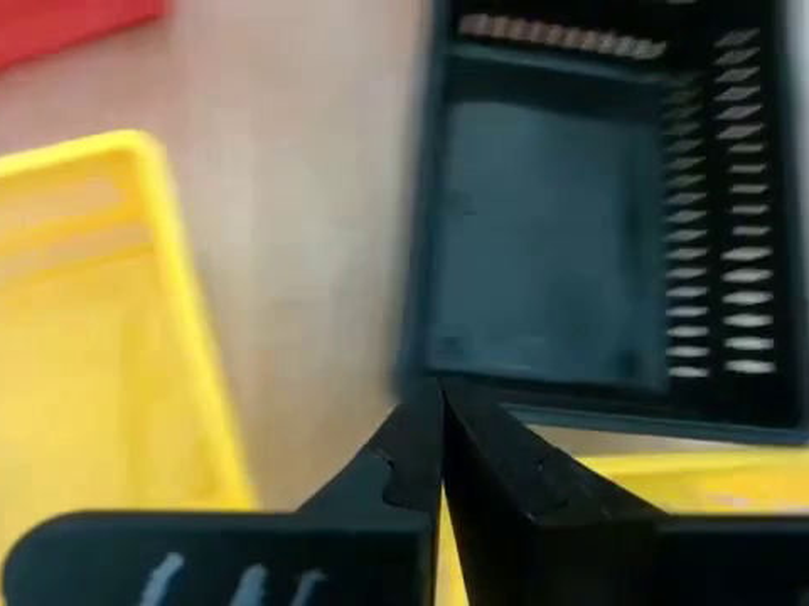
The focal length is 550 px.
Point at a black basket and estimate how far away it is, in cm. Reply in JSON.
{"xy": [605, 305], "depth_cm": 19.2}
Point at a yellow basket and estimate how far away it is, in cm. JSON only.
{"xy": [36, 398], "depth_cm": 17.1}
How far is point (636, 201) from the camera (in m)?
0.202
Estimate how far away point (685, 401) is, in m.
0.175
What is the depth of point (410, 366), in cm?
18.3
